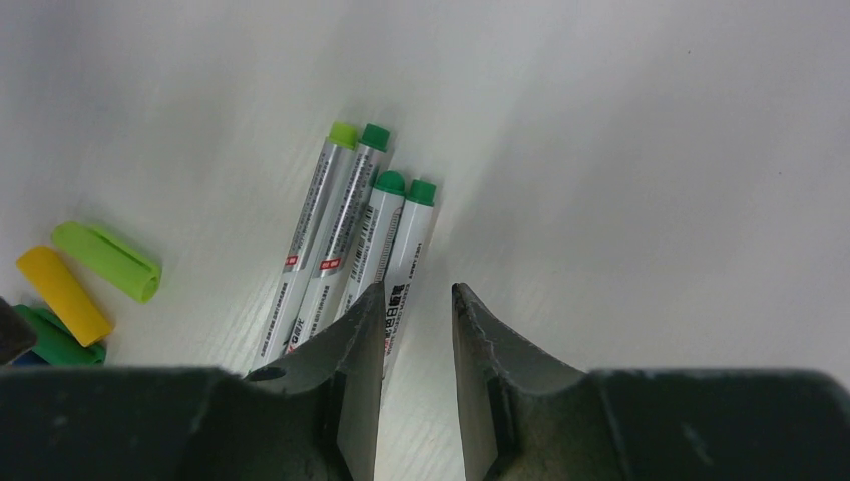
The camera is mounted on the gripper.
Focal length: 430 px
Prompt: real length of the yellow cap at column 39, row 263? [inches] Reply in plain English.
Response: The maximum extent of the yellow cap at column 39, row 263 is roughly 1.7in.

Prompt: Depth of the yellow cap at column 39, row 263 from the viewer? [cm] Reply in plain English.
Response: From the viewpoint of this photo, the yellow cap at column 39, row 263 is 16.3cm away.

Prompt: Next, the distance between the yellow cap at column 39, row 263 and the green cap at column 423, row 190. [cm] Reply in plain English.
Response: Measured point to point, the yellow cap at column 39, row 263 and the green cap at column 423, row 190 are 14.9cm apart.

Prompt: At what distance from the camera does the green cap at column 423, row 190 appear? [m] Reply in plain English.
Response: The distance from the camera to the green cap at column 423, row 190 is 0.149m.

